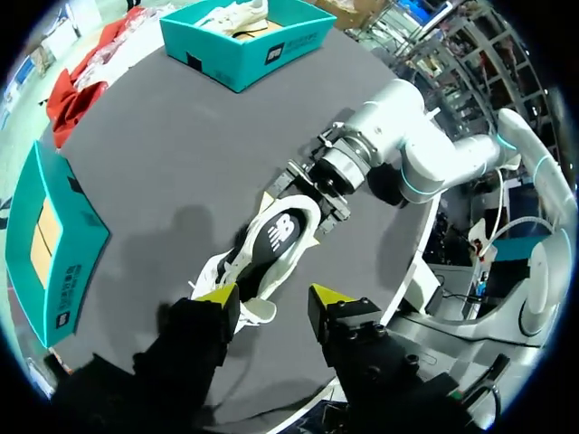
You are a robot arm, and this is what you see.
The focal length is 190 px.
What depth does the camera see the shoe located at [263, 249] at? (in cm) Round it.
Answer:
Its depth is about 30 cm.
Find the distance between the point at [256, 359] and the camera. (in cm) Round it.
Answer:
About 31 cm.
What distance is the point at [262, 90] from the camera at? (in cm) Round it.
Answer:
37 cm or so.
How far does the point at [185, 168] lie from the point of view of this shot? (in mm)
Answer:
Around 316 mm.
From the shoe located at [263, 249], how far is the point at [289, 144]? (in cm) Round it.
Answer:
Just about 22 cm.
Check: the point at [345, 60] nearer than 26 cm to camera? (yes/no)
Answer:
No.
